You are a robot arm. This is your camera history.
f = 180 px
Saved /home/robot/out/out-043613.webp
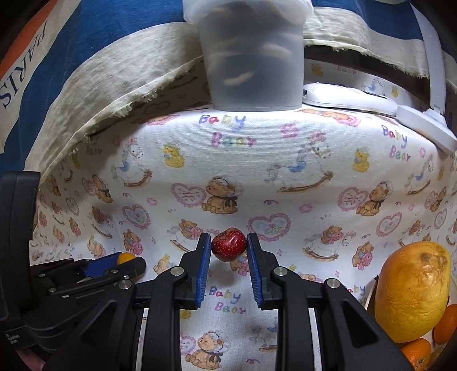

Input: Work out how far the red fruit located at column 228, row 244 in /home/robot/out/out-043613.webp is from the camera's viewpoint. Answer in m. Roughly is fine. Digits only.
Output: 0.11
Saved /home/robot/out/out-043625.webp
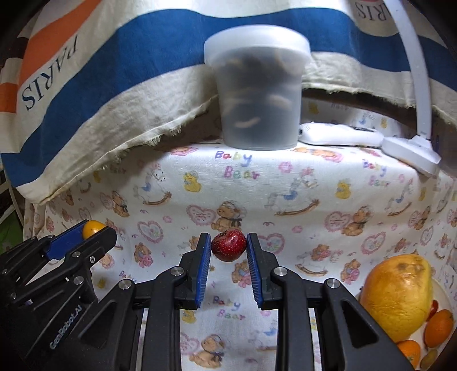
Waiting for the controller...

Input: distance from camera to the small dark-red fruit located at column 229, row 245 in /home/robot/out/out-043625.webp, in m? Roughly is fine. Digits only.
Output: 0.11
